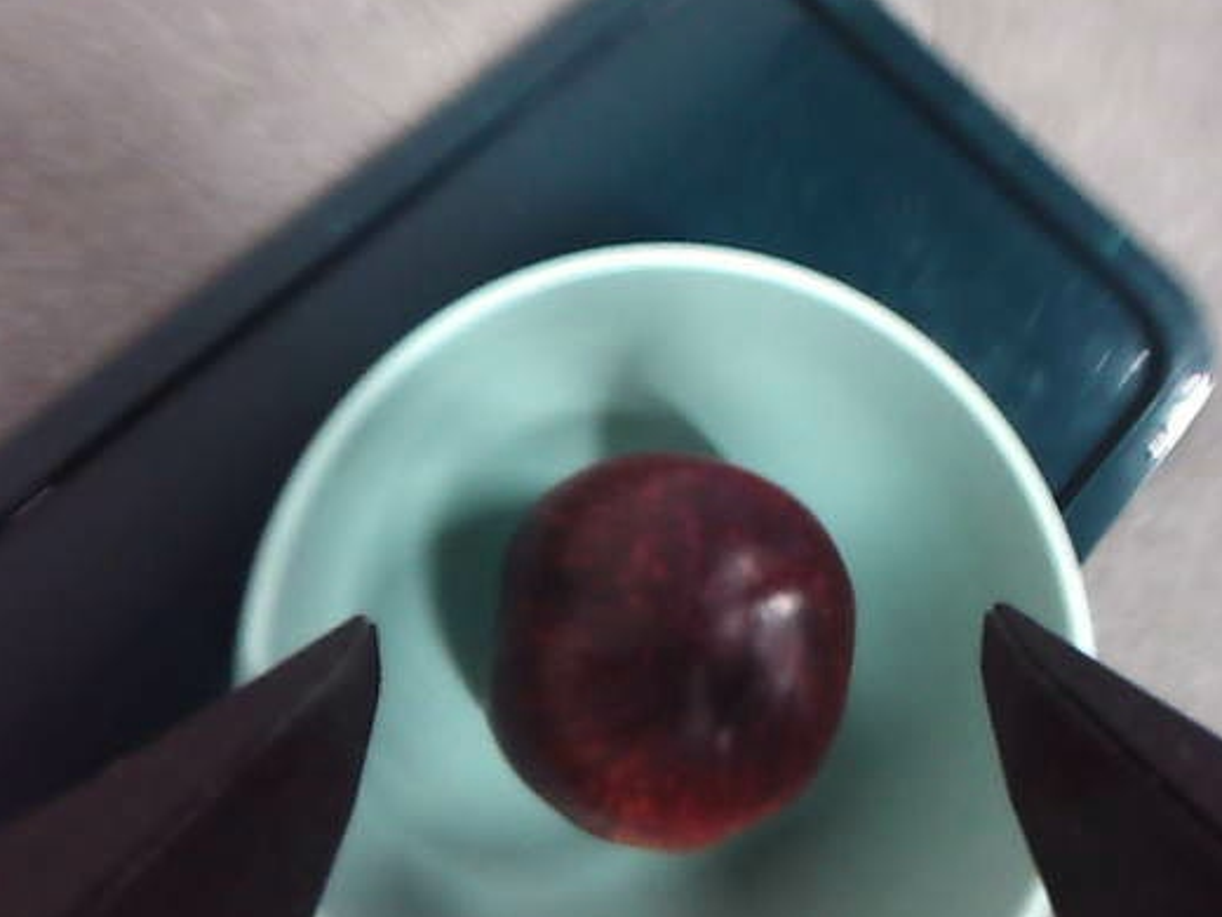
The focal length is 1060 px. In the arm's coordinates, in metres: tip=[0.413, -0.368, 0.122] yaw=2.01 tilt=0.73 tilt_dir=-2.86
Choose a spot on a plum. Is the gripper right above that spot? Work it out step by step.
Plum: pixel (673, 650)
Where the gripper would land: (666, 667)
Gap right in the picture ≈ 0.001 m
Gap up in the picture ≈ 0.002 m
Picture right, in the arm's axes = (cos(yaw), sin(yaw)) = (cos(2.01), sin(2.01)) = (-0.425, 0.905)
Picture up, in the arm's axes = (-sin(yaw), cos(yaw)) = (-0.905, -0.425)
Move = gap right · picture right + gap up · picture up = 0.001 · (-0.425, 0.905) + 0.002 · (-0.905, -0.425) = (-0.002, 0.000) m
Target = tip + move = (0.413, -0.368) + (-0.002, 0.000) = (0.411, -0.368) m
Distance to move = √((-0.002)² + 0.000²) = 0.002 m
Lined up (within 0.02 m)? 0.002 < 0.02, so yes
